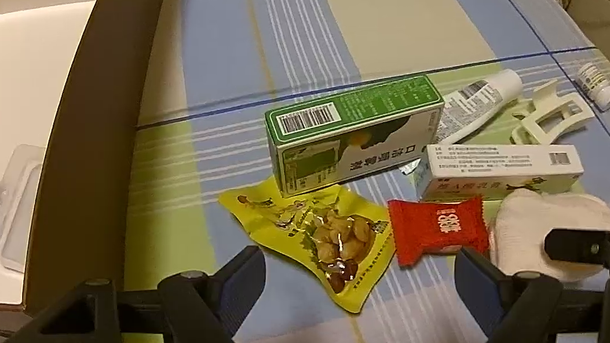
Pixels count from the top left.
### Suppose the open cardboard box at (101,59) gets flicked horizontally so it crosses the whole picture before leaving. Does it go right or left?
Right.

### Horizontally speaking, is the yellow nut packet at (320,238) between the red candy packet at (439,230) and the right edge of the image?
No.

